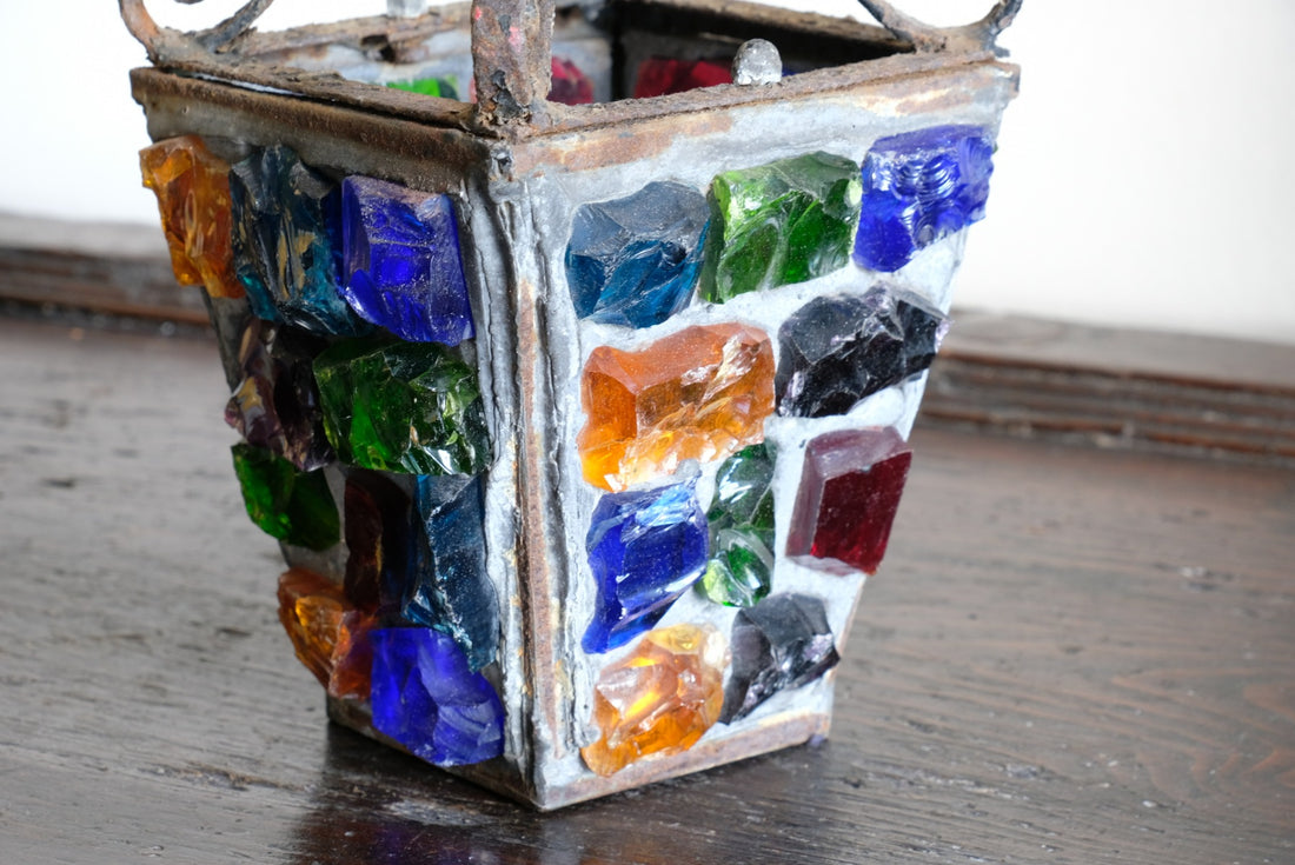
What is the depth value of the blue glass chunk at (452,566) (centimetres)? 56 cm
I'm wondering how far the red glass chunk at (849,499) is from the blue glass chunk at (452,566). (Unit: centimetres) 9 cm
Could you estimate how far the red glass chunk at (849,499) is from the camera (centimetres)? 60 cm
